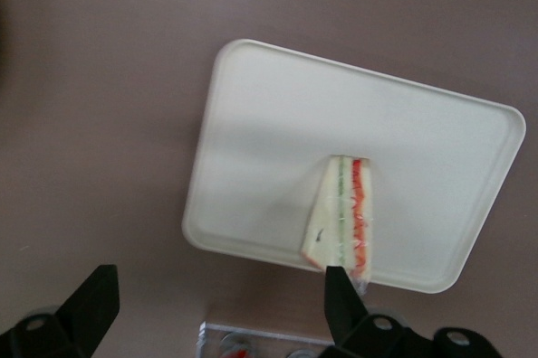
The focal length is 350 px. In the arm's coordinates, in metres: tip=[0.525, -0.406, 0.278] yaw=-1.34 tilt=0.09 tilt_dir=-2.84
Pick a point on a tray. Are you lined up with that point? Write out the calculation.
Tray: at (266, 144)
Spot straight below the gripper: (237, 143)
Error right in the image ≈ 0.035 m
Error up in the image ≈ -0.001 m
Image right, in the arm's axes = (cos(yaw), sin(yaw)) = (cos(-1.34), sin(-1.34)) = (0.229, -0.973)
Image up, in the arm's axes = (-sin(yaw), cos(yaw)) = (0.973, 0.229)
Move = error right × image right + error up × image up = 0.035 × (0.229, -0.973) + (-0.001) × (0.973, 0.229) = (0.007, -0.034) m
New position = tip + move = (0.525, -0.406) + (0.007, -0.034) = (0.532, -0.440) m
Distance to move = √(0.007² + (-0.034)²) = 0.035 m
Lined up (within 0.02 m)? 0.035 ≥ 0.02, so no
